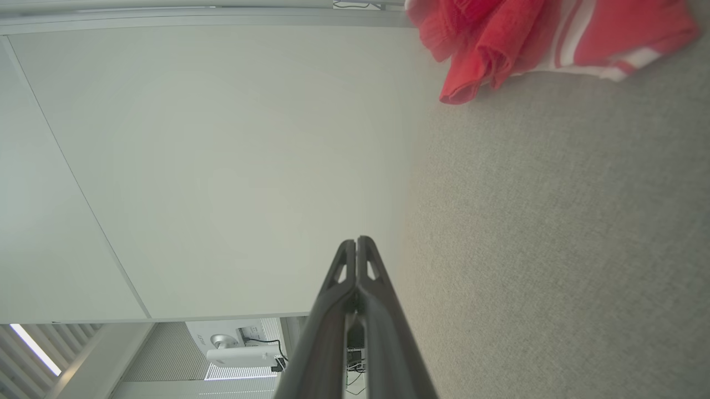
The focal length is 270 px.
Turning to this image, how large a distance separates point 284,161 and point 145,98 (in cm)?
38.2

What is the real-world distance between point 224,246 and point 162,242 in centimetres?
19.8

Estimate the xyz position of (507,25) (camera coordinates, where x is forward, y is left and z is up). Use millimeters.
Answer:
(122, -70, 90)

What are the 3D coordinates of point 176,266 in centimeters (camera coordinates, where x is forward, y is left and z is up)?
(94.7, 63.1, -15.9)

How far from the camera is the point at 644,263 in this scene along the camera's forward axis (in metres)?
0.118

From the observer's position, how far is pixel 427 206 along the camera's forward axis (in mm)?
356

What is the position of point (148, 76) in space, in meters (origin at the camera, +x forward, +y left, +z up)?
(0.666, 0.520, 0.365)

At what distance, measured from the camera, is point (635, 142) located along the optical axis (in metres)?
0.117

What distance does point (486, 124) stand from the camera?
22.0 cm

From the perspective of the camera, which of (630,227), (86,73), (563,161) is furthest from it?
(86,73)

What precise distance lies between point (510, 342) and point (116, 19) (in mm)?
953

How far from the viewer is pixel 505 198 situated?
201 mm

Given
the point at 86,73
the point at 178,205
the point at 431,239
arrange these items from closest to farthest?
the point at 431,239
the point at 86,73
the point at 178,205

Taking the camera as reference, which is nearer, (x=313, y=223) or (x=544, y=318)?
(x=544, y=318)

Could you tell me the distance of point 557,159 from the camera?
0.157 meters

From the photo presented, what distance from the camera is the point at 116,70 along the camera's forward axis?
65.0 centimetres

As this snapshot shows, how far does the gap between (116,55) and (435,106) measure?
0.792 m

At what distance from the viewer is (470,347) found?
0.843 feet

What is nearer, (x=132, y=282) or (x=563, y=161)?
(x=563, y=161)

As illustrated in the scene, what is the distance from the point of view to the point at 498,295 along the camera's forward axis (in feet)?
0.696

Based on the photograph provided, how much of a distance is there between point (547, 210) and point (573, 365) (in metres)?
0.093

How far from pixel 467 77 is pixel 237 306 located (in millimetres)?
1130

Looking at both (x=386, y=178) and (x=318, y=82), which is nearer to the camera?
(x=318, y=82)
